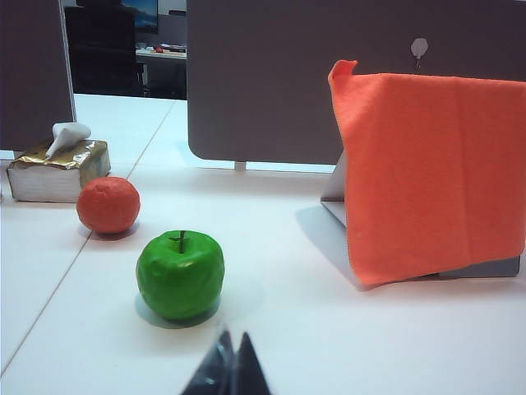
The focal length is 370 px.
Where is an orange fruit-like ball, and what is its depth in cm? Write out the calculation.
Pixel: (108, 205)
Edges: (108, 176), (108, 234)
Size in the image = 234 - 176 = 58 px
Actual size ≈ 7.0 cm
Depth = focal length * actual size / size in the image = 370 * 7.0 / 58 = 44.7 cm
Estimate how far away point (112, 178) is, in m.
0.462
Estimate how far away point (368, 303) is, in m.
0.398
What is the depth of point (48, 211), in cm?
52.5
